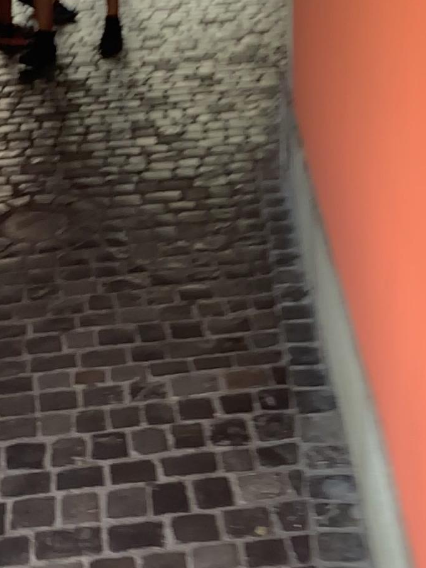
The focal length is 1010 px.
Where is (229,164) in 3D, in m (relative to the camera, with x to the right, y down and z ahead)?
(0.06, -0.43, 3.67)

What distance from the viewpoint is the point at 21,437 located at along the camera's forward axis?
229cm

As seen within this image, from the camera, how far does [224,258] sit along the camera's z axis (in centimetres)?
302

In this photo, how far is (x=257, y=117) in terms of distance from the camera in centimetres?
411

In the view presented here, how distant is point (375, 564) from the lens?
1.86m

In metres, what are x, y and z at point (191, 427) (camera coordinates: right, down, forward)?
(-0.05, 0.33, 2.31)

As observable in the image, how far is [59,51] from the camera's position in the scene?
16.3ft

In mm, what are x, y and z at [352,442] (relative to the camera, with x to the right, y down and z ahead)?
(295, 338, 2159)

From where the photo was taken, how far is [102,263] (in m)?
3.00

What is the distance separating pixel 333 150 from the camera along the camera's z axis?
7.81ft

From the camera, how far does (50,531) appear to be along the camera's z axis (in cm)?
203

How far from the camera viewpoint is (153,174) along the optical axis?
142 inches
